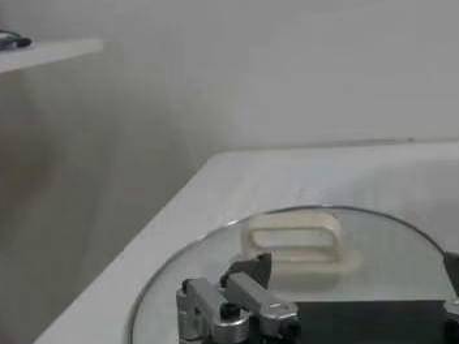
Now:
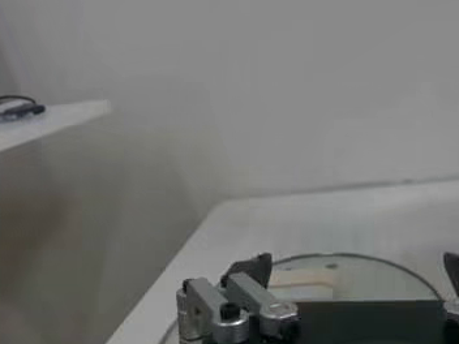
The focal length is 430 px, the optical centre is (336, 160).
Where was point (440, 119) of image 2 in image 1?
[448, 75]
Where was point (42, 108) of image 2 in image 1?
[27, 42]
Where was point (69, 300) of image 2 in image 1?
[61, 248]
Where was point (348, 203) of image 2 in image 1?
[348, 159]
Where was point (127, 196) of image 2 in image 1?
[120, 143]
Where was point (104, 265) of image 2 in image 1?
[97, 214]
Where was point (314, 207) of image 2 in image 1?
[313, 161]
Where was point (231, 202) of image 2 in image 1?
[227, 154]
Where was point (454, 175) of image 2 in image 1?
out of view
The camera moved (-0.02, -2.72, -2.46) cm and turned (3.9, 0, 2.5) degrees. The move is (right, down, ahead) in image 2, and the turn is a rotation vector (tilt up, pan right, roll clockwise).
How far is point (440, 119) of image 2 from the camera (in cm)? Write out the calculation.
In image 1: (448, 75)
Lens distortion: small
Without the rotation = (448, 75) rotated by (-3.9, 0, -2.5) degrees = (444, 100)
Parallax in y = 100 - 119 = -19 px
Pixels from centre = 100 - 160 = -60 px
Depth = (focal length · move down - pixels from centre · move ahead) / parallax = (430 · (-2.72) - (-60) · (-2.46)) / (-19) = (-1169.6 - 147.6) / (-19) = -1317.2 / (-19) = 69.3 cm
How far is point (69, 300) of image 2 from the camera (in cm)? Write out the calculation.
In image 1: (61, 248)
Lens distortion: small
Without the rotation = (61, 248) rotated by (-3.9, 0, -2.5) degrees = (61, 291)
Parallax in y = 291 - 300 = -9 px, too small to triangulate
Estimated depth ≈ 86.2 cm
